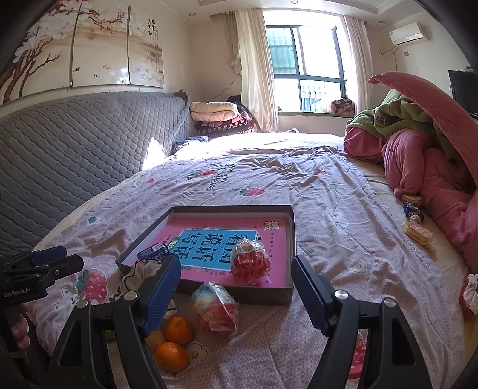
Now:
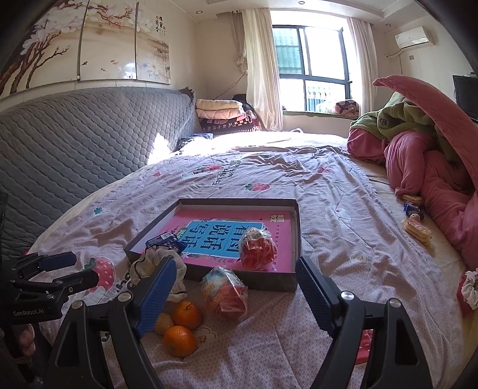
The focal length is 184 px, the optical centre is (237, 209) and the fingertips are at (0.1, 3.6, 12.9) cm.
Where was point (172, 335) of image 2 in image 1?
[163, 352]
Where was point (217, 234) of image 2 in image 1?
[209, 244]
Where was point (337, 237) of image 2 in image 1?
[335, 244]
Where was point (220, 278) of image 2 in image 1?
[209, 295]
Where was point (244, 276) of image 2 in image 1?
[235, 291]
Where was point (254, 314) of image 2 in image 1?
[246, 330]
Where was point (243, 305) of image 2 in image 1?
[233, 324]
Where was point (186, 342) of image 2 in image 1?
[177, 359]
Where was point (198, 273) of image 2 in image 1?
[189, 286]
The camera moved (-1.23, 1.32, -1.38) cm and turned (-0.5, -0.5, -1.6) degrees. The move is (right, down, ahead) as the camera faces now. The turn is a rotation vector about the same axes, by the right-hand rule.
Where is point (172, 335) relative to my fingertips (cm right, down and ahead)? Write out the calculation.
Match in image 1: (163, 352)
Lens distortion: too large to triangulate
Estimated depth ≈ 16.1 cm
Right of the camera ≈ -7.2 cm
Down from the camera ≈ 14.1 cm
Offset = (right, down, depth) - fingertips = (-7.2, 14.1, 16.1) - (0.1, 3.6, 12.9) = (-7.3, 10.5, 3.2) cm
If I closed now, would that point be between the fingertips? no
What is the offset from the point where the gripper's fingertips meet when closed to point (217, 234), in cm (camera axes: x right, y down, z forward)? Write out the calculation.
Match in image 1: (209, 244)
Lens distortion: small
With the camera's turn undone = (209, 244) rotated by (0.5, 0.5, 1.6) degrees = (210, 242)
Parallax in y = 242 - 234 = 8 px, too small to triangulate
Estimated depth ≈ 35.8 cm
Right of the camera = (x - centre x) · depth / focal length = (217 - 237) · 35.8 / 184 = -3.9 cm
Down from the camera = (y - centre y) · depth / focal length = (234 - 209) · 35.8 / 184 = 4.9 cm
Offset = (right, down, depth) - fingertips = (-3.9, 4.9, 35.8) - (0.1, 3.6, 12.9) = (-4.0, 1.3, 22.9) cm
If I closed now, would that point be between the fingertips? no
